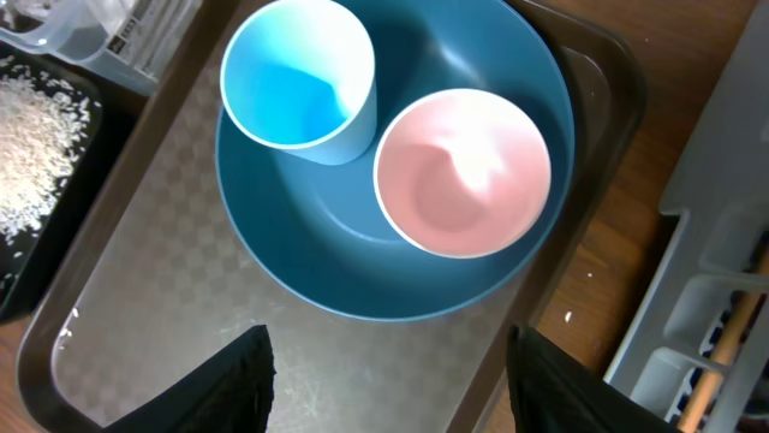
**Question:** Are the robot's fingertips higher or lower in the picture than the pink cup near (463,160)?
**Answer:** The robot's fingertips are lower in the picture.

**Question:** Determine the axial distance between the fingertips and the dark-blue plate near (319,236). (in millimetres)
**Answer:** Approx. 160 mm.

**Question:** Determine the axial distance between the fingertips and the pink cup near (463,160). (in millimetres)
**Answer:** Approx. 117 mm.

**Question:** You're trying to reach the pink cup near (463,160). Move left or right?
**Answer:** That's right.

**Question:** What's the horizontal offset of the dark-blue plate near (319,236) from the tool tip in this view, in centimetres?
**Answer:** 4.3 cm left to line up with the dark-blue plate near (319,236).

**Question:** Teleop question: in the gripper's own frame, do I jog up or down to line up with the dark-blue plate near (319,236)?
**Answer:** For pointing at the dark-blue plate near (319,236), the required vertical shift in the end effector's frame is down.

